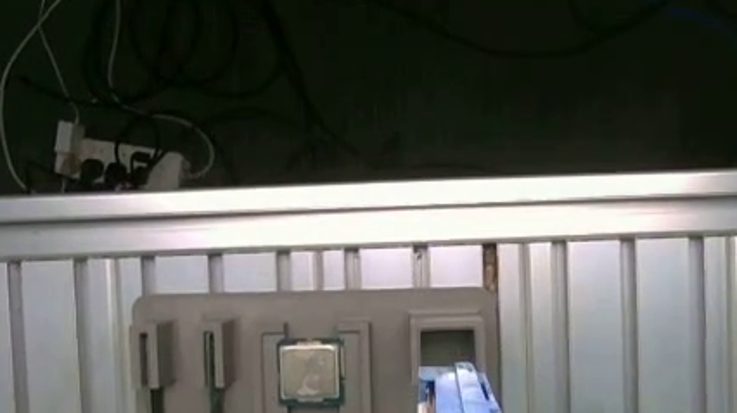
- For a two-finger grasp, how wide is the square silver processor chip at 308,360?
- 35 mm
- what depth is the square silver processor chip at 308,360 at
- 378 mm
